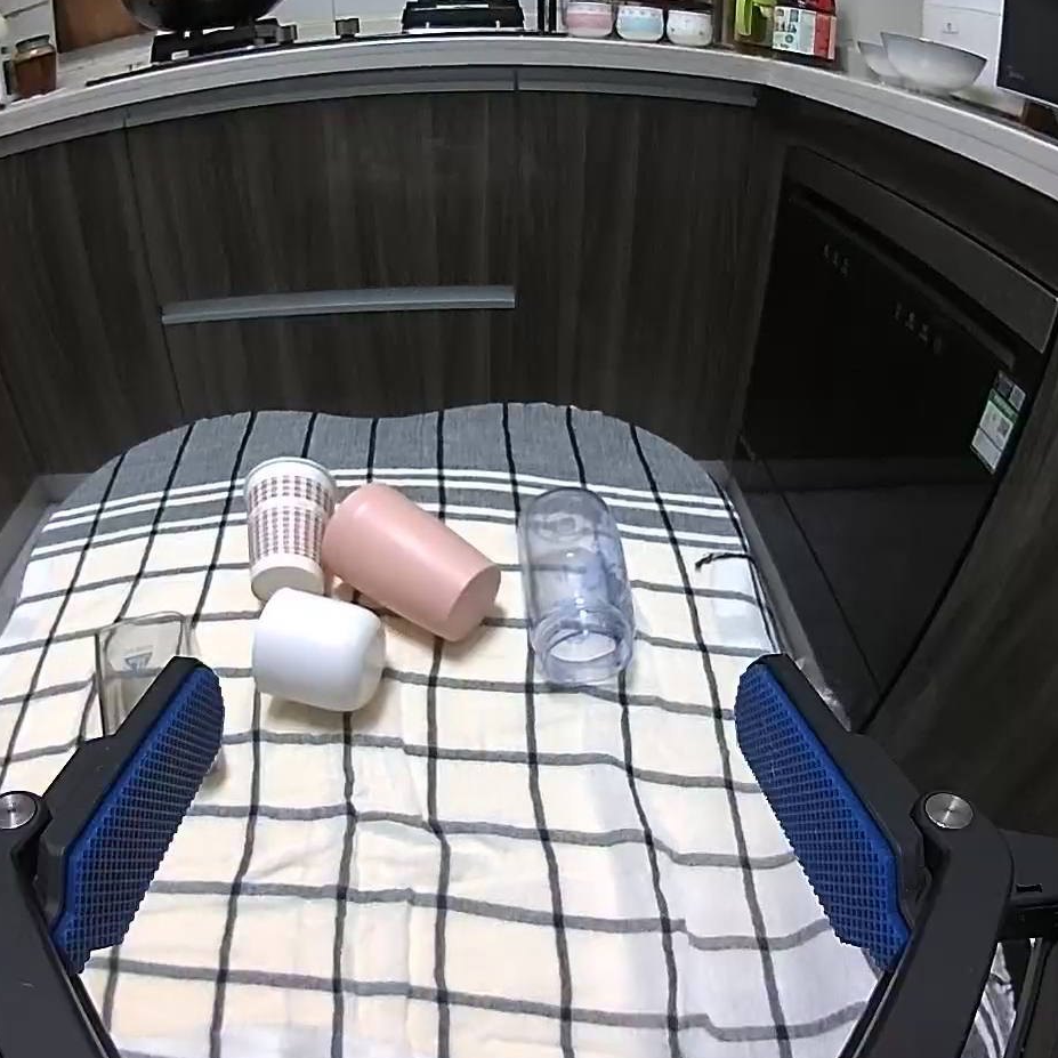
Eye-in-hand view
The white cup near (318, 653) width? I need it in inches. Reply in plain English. The white cup near (318, 653) measures 3.1in across.
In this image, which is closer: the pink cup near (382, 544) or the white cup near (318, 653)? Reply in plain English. For the pink cup near (382, 544) versus the white cup near (318, 653), closer to the camera is the white cup.
